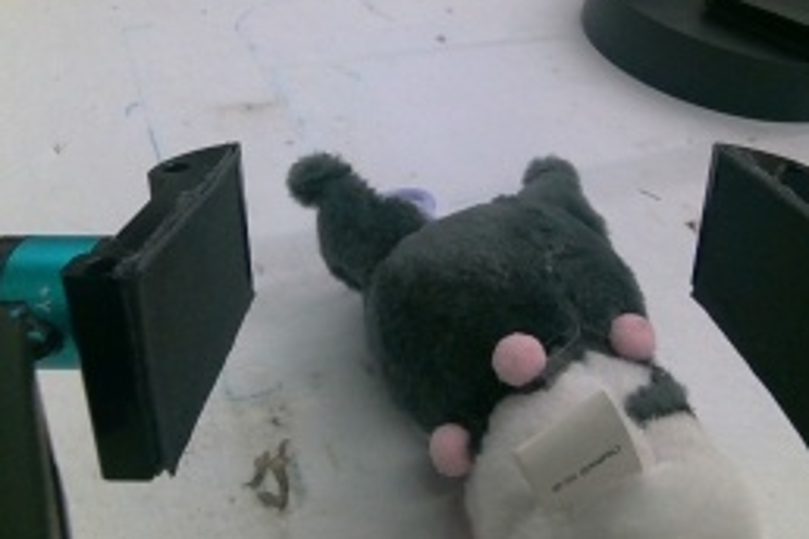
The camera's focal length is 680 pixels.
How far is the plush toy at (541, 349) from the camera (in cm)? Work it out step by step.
Physical span ≈ 5.8 cm
Edge pixels: (415, 417), (642, 296)
Span in the image = sqrt((642 - 415)^2 + (417 - 296)^2) = 257 px
Depth = focal length * physical span / span in the image = 680 * 5.8 / 257 = 15.3 cm
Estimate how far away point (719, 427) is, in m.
0.18
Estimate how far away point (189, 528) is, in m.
0.15
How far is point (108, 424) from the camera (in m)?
0.07
